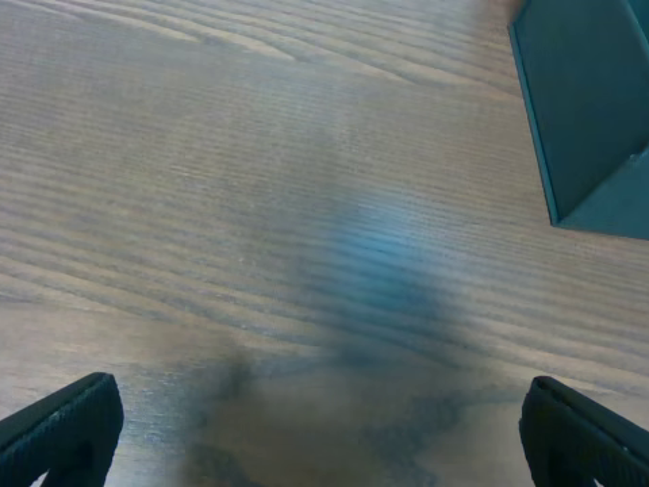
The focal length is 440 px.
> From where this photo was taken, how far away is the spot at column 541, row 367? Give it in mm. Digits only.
199
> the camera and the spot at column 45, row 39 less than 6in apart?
no
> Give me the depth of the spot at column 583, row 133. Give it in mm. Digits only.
226
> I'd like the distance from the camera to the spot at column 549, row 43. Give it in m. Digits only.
0.266
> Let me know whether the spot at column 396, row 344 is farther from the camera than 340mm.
no
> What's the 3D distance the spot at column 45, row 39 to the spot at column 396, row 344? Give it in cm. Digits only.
26.1
